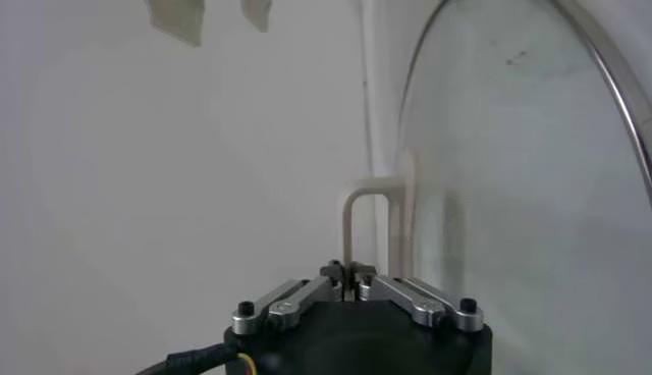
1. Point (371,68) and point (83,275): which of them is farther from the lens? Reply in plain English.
Comparing point (371,68) with point (83,275), the object at greater depth is point (83,275).
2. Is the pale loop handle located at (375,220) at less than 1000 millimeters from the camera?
yep
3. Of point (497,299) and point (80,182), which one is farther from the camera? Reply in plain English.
From the camera's viewpoint, the farther of point (80,182) and point (497,299) is point (80,182).
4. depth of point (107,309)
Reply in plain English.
The z-distance from the camera to point (107,309) is 653 millimeters.
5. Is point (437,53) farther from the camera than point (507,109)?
yep
